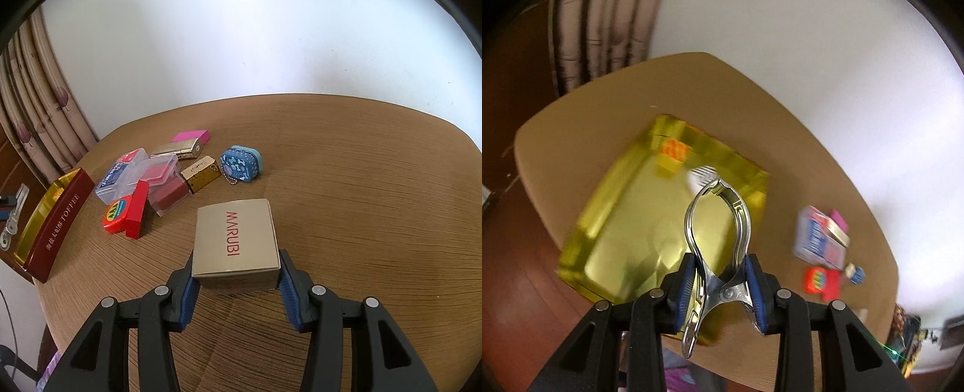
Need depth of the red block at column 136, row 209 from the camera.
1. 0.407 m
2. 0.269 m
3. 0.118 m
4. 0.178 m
4
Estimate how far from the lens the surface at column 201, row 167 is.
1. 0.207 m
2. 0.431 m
1
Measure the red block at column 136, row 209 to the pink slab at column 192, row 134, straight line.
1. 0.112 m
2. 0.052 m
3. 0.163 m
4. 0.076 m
3
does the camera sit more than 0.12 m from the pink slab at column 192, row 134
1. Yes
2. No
1
